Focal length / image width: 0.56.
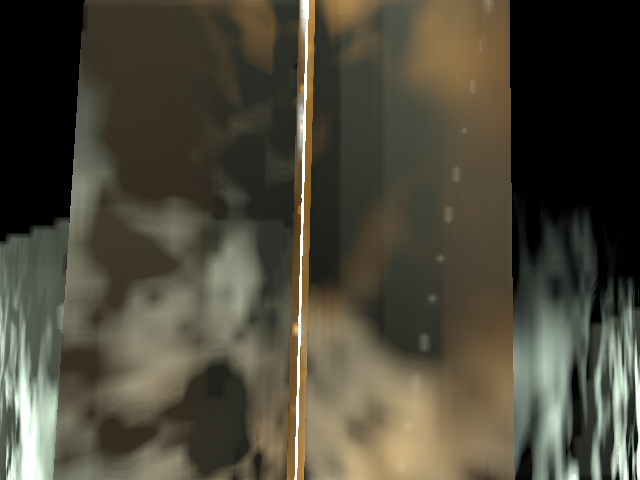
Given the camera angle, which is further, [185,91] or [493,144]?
[185,91]

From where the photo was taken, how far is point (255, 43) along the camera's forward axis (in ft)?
0.564

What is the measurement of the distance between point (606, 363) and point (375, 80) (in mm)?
229

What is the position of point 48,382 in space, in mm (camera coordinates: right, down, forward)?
(-93, 49, 127)

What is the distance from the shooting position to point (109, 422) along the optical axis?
0.125 metres

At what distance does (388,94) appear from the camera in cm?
15.5

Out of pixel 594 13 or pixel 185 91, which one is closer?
pixel 185 91

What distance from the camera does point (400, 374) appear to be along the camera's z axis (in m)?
0.143

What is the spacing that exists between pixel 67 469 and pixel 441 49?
192mm

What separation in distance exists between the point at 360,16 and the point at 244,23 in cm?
5.3

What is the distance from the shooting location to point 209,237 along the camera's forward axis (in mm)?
153

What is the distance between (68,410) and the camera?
0.383ft

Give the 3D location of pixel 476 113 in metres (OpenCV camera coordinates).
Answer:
(0.054, -0.044, 0.128)

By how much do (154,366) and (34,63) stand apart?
0.186m

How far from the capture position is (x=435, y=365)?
134 mm

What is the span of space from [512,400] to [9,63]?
443mm

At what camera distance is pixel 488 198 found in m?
0.124

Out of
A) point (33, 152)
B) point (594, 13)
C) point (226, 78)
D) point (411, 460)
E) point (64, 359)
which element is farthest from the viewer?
point (594, 13)

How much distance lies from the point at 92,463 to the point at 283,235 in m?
0.111

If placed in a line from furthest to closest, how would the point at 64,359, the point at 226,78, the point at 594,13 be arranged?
the point at 594,13 → the point at 226,78 → the point at 64,359

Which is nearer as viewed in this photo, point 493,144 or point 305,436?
point 493,144

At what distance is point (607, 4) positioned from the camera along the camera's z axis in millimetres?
284

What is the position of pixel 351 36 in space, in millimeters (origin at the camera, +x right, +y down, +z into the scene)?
(15, -95, 172)
